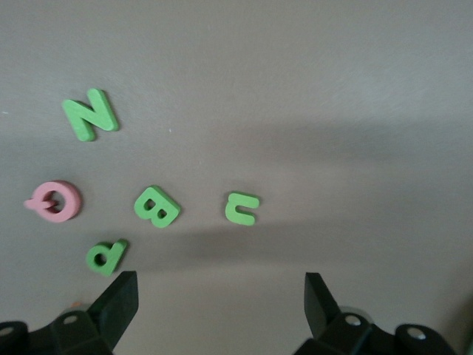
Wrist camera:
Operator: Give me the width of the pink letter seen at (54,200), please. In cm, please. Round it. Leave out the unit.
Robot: 4
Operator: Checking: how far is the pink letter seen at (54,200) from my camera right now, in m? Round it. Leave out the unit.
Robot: 0.23
